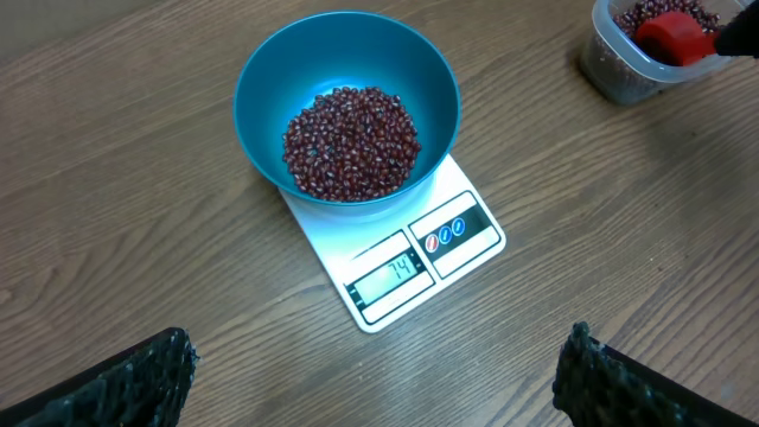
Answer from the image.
What's the sideways correction so the jaws line up with the blue bowl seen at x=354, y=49? I need it in inches.
Something like 0.9 inches left.
How far is it from the fingertips to the white scale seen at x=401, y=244? I need it in inches.
9.4 inches away.
Does reaching the scoop seen at x=670, y=37 mean moving the hand left or right?
Confirmed: right.
Along the approach axis only, how far from the fingertips to the blue bowl? I need it in inches.
11.5 inches from the fingertips.
Where is the blue bowl vertically relative to where my hand is pointing, in the wrist camera image? I need it in inches.
Just 2.1 inches up.
